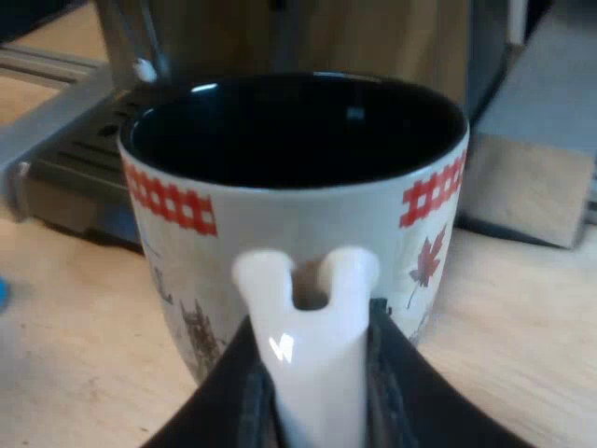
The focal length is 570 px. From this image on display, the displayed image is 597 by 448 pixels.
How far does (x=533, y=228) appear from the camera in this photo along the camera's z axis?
387 mm

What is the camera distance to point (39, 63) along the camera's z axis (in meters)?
0.72

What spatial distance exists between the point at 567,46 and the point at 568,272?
0.19 m

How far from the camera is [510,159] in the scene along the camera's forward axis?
0.37 metres

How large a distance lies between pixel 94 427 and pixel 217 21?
11.22 inches

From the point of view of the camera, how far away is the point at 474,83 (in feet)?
1.22

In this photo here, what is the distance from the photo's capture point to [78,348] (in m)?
0.38

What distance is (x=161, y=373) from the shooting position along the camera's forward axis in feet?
1.18

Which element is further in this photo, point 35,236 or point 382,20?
point 35,236

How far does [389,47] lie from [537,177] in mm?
125

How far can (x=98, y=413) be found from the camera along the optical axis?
0.34 meters

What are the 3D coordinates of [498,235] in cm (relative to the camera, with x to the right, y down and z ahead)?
(14.0, 0.1, 41.9)

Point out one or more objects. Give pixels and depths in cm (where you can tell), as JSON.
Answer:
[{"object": "wooden block", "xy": [532, 188], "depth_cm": 36.6}, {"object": "white mug", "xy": [298, 224]}]

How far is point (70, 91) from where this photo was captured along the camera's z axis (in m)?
0.53

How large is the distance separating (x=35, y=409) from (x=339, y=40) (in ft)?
0.98

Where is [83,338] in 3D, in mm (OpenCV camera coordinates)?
(-152, 71, 390)
